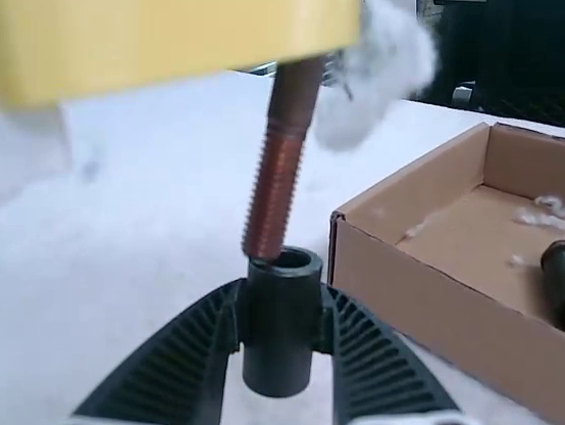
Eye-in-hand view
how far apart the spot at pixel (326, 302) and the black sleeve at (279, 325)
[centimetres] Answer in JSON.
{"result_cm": 1.4}
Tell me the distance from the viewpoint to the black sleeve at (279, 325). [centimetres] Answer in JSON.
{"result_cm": 11.8}
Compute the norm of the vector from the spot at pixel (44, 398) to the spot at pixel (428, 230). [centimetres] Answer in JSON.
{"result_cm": 19.9}
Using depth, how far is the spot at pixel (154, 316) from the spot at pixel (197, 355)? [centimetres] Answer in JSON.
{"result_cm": 12.1}
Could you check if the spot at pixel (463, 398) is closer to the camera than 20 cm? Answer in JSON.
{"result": true}
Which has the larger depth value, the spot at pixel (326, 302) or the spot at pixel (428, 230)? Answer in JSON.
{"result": "spot at pixel (428, 230)"}
